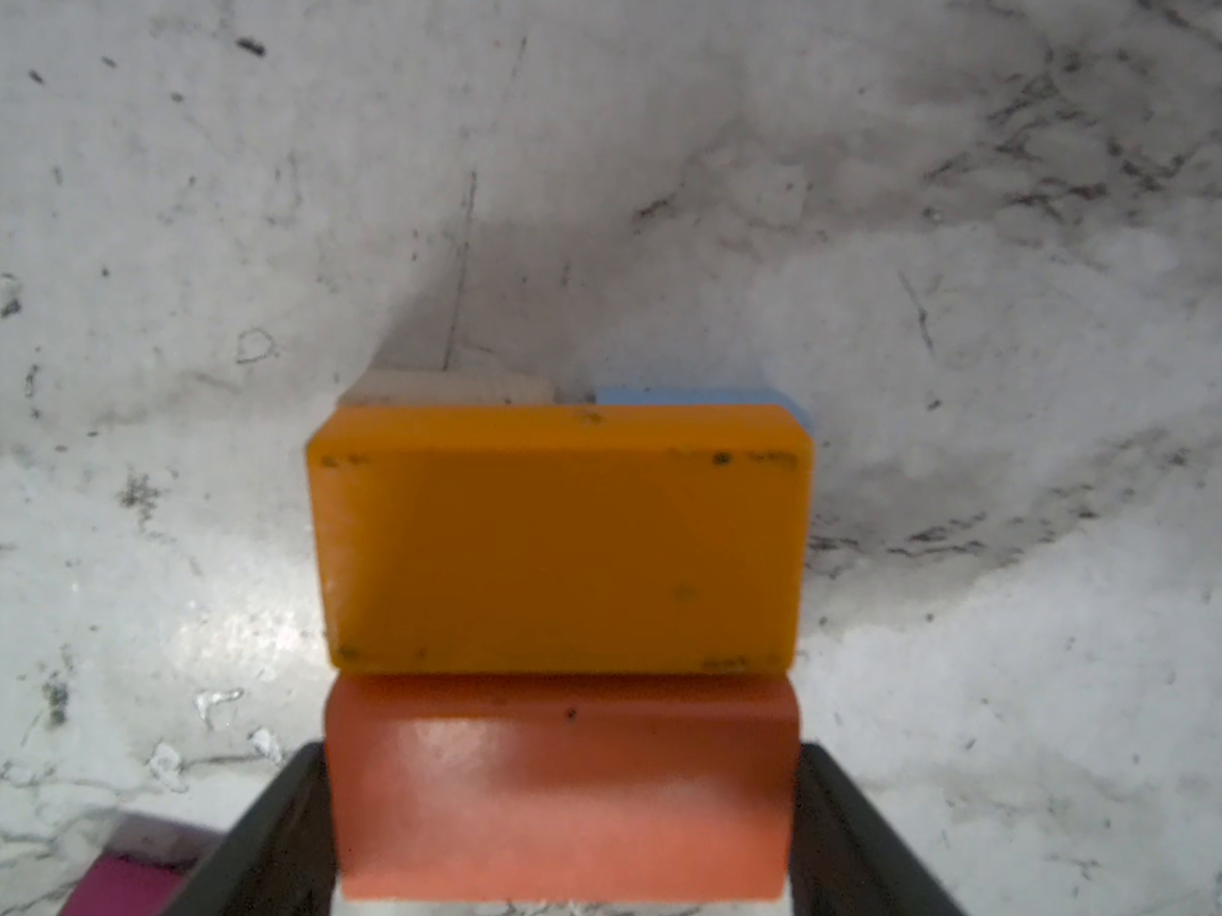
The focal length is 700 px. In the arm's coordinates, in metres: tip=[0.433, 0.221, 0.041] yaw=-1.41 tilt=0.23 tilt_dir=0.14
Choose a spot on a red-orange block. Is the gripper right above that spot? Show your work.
Red-orange block: at (561, 814)
Where the gripper would land: (560, 788)
Offset right in the picture ≈ 0.000 m
Offset up in the picture ≈ 0.001 m
Picture right, in the arm's axes = (cos(yaw), sin(yaw)) = (cos(-1.41), sin(-1.41)) = (0.160, -0.987)
Picture up, in the arm's axes = (-sin(yaw), cos(yaw)) = (0.987, 0.160)
Move = offset right × picture right + offset up × picture up = 0.000 × (0.160, -0.987) + 0.001 × (0.987, 0.160) = (0.001, 0.000) m
New position = tip + move = (0.433, 0.221) + (0.001, 0.000) = (0.434, 0.221) m
Length of the move = √(0.001² + 0.000²) = 0.001 m
Lined up (within 0.02 m)? 0.001 < 0.02, so yes
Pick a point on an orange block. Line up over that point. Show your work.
Orange block: at (561, 534)
Where the gripper would land: (560, 788)
Offset right in the picture ≈ 0.001 m
Offset up in the picture ≈ 0.036 m
Picture right, in the arm's axes = (cos(yaw), sin(yaw)) = (cos(-1.41), sin(-1.41)) = (0.160, -0.987)
Picture up, in the arm's axes = (-sin(yaw), cos(yaw)) = (0.987, 0.160)
Move = offset right × picture right + offset up × picture up = 0.001 × (0.160, -0.987) + 0.036 × (0.987, 0.160) = (0.036, 0.005) m
New position = tip + move = (0.433, 0.221) + (0.036, 0.005) = (0.469, 0.226) m
Length of the move = √(0.036² + 0.005²) = 0.036 m
Lined up already (within 0.02 m)? 0.036 ≥ 0.02, so no
